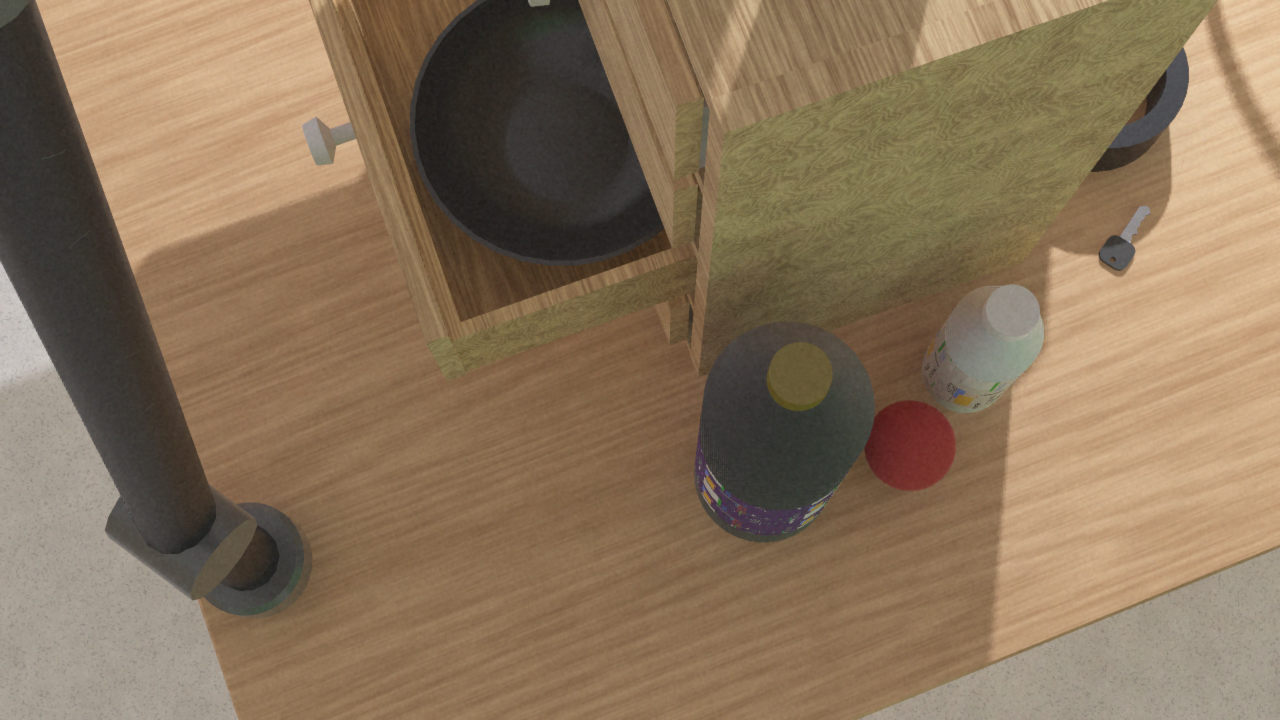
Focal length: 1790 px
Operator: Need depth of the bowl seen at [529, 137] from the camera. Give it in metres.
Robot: The depth at the bowl seen at [529, 137] is 1.049 m.
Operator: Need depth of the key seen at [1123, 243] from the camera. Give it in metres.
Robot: The depth at the key seen at [1123, 243] is 1.168 m.
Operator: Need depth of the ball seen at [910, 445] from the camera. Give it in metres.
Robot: The depth at the ball seen at [910, 445] is 1.088 m.
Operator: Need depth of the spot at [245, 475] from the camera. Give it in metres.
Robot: The depth at the spot at [245, 475] is 1.145 m.
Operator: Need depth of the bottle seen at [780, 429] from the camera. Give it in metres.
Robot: The depth at the bottle seen at [780, 429] is 0.869 m.
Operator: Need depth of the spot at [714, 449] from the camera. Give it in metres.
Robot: The depth at the spot at [714, 449] is 0.916 m.
